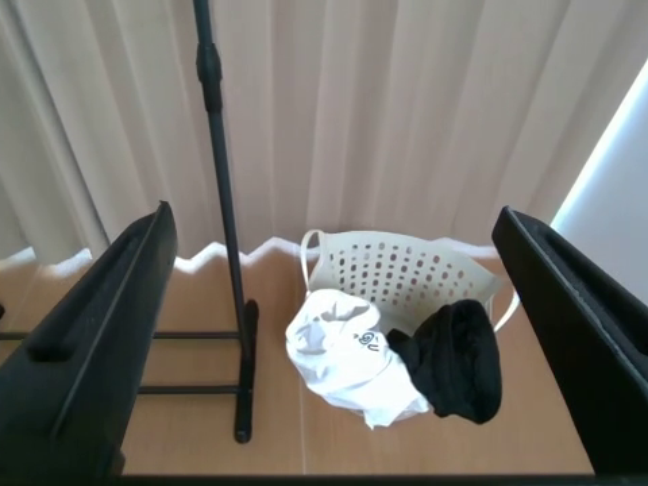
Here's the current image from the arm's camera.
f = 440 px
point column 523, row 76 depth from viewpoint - 110.3 centimetres
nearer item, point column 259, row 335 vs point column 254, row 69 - point column 254, row 69
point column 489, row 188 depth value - 135.7 centimetres
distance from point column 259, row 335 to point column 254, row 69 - 71.4 centimetres
